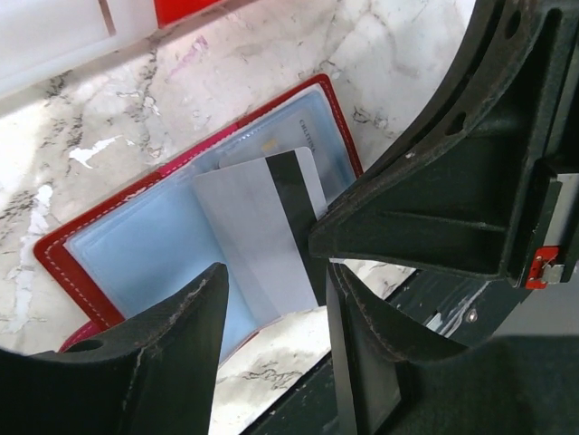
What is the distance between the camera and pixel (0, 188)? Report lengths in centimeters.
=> 14.7 centimeters
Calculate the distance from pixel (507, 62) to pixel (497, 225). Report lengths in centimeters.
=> 6.0 centimeters
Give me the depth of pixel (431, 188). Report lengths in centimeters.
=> 15.2 centimeters
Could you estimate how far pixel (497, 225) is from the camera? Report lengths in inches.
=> 5.8 inches
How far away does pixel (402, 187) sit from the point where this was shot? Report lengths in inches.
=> 6.1 inches
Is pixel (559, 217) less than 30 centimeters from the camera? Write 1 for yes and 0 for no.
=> 1
